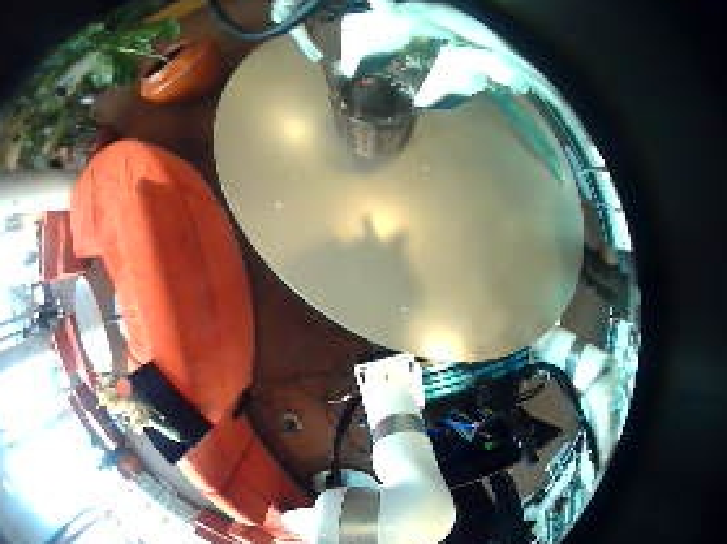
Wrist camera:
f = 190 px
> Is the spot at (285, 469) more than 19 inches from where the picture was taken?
Yes
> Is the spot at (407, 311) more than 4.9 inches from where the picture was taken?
Yes
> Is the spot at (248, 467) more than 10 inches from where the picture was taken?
Yes
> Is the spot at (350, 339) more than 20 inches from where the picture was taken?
Yes
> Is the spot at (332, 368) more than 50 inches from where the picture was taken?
No
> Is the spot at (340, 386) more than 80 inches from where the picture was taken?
No
